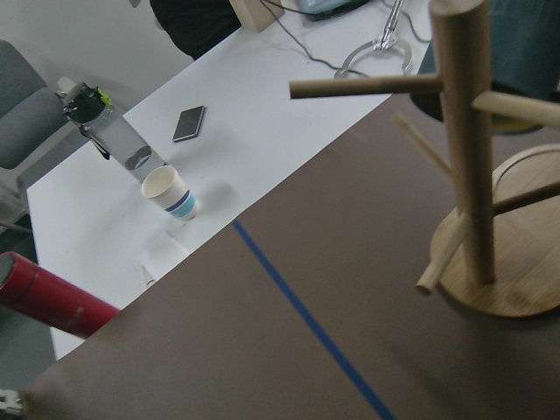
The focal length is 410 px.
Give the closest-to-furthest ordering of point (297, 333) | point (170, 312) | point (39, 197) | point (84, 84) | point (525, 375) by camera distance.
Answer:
1. point (525, 375)
2. point (297, 333)
3. point (170, 312)
4. point (84, 84)
5. point (39, 197)

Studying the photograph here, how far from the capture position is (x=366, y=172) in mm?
516

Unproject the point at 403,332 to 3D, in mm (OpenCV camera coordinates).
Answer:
(117, 113, 386)

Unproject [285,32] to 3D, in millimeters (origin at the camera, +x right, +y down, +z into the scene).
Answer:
(13, -447, 1013)

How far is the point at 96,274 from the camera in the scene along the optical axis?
773mm

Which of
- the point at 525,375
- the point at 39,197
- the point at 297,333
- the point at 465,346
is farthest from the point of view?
the point at 39,197

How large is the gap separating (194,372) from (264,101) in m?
0.596

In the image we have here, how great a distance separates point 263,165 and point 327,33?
400mm

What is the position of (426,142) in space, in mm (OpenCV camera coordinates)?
(113, -54, 314)

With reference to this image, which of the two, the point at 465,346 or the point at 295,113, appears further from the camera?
the point at 295,113

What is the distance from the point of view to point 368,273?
0.435 meters

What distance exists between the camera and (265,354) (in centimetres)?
42.8

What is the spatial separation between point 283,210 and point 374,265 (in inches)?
5.95

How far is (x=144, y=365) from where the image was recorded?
482 mm

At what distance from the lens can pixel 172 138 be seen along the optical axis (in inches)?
36.77

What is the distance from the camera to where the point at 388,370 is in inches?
14.63

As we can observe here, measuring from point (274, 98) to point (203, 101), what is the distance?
205 millimetres

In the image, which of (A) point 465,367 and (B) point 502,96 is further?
(A) point 465,367

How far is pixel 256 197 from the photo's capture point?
0.713 meters

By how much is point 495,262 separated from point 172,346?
14.23 inches

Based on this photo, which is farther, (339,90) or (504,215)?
(504,215)

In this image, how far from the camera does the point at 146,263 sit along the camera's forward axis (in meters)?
0.733

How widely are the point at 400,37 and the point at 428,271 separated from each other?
0.715 meters
